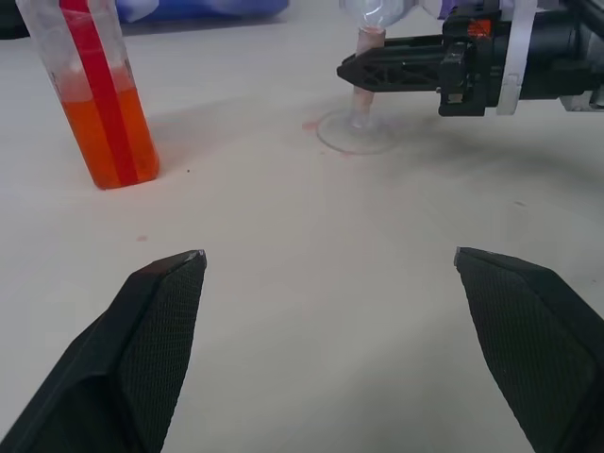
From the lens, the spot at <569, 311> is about 0.066m away.
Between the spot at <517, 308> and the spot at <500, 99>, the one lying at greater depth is the spot at <500, 99>.
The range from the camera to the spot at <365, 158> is 0.266m.
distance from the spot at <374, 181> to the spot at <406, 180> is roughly 0.022m
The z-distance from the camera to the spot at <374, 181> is 0.247m.
